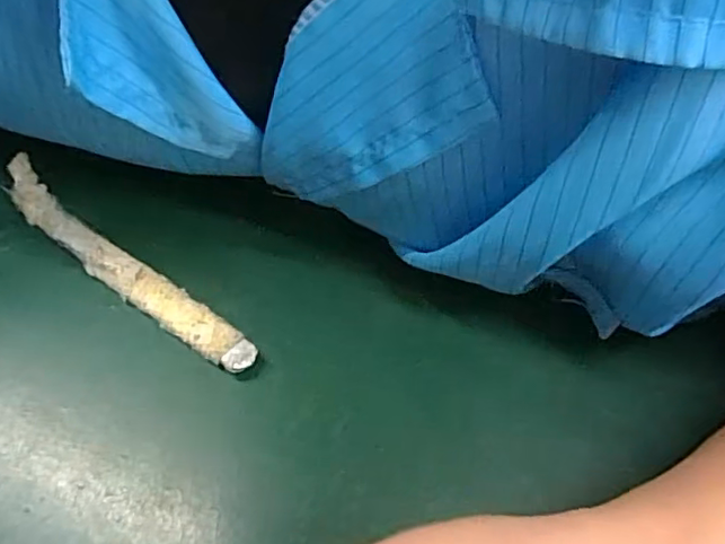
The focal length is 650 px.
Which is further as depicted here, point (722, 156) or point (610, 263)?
point (610, 263)

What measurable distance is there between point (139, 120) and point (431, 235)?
0.307 ft

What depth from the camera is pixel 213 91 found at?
181 millimetres

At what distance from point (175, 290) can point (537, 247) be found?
118 mm

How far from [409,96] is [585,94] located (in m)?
0.04

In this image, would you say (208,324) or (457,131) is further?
(208,324)

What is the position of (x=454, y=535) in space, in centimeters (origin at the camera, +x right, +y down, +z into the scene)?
(1.6, 4.7, 11.6)

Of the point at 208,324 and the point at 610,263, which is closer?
the point at 610,263

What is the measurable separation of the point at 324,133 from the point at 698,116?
0.305ft

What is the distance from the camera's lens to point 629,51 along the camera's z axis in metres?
0.12

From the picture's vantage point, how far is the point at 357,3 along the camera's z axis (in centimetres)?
15.3

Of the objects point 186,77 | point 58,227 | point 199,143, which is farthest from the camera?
point 58,227

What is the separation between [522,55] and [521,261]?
6.4 cm

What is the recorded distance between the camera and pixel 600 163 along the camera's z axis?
0.17 metres

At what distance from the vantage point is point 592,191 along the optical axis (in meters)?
0.17

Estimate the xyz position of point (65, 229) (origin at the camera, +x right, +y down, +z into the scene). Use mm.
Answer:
(-106, -15, 231)

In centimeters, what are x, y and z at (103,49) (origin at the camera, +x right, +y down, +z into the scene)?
(-7.0, -6.0, 17.4)

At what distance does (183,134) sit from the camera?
19.5cm

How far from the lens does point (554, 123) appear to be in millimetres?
167

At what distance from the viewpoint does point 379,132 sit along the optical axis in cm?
17.8

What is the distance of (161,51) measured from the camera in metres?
0.17

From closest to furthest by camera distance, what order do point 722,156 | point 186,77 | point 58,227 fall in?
point 722,156
point 186,77
point 58,227

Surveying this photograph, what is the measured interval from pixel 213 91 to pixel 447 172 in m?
0.07
